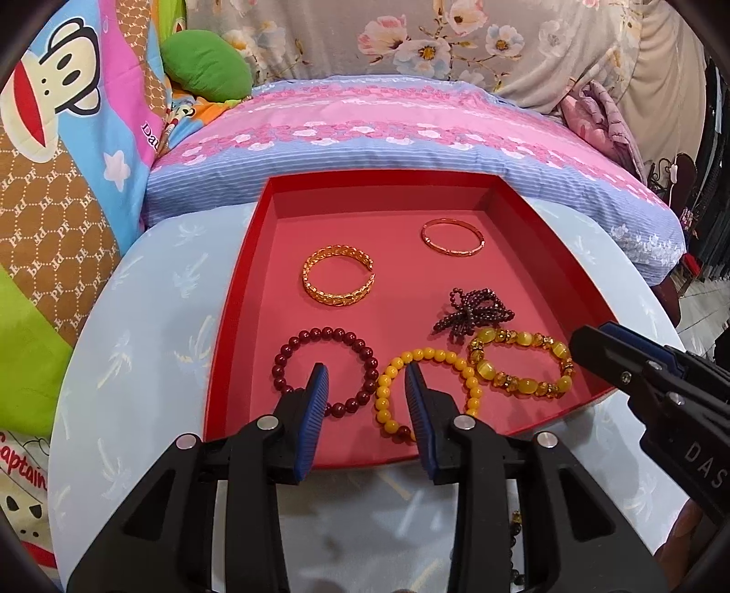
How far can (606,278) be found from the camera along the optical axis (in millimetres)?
227

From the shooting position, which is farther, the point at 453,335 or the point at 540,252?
the point at 540,252

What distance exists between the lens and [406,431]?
0.451 feet

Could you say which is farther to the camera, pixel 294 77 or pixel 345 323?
pixel 294 77

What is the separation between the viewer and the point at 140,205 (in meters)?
0.289

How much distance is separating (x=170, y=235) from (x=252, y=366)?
0.220 metres

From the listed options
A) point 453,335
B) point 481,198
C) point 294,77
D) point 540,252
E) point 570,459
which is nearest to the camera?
point 570,459

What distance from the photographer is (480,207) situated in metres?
0.287

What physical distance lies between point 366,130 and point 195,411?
42.4 centimetres

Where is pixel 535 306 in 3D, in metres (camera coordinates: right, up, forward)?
(0.140, -0.008, 0.201)

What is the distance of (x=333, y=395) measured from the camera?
0.510 ft

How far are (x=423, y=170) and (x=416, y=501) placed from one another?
0.267 meters

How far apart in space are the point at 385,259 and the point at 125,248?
327mm

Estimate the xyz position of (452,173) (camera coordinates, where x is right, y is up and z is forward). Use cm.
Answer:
(8.8, 12.4, 25.4)

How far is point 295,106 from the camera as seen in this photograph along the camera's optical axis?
511 millimetres

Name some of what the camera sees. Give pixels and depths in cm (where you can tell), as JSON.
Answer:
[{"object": "pale blue tabletop", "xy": [151, 319], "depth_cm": 18.7}, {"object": "dark red bead bracelet", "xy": [327, 333]}, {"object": "red tray", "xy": [237, 292], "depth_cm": 15.5}, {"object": "thin rose-gold bangle", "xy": [451, 236]}, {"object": "yellow bead bracelet", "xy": [384, 392]}, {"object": "gold chain cuff", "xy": [337, 281]}]

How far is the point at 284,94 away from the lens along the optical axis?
2.069 ft

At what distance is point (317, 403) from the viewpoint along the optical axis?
97 millimetres
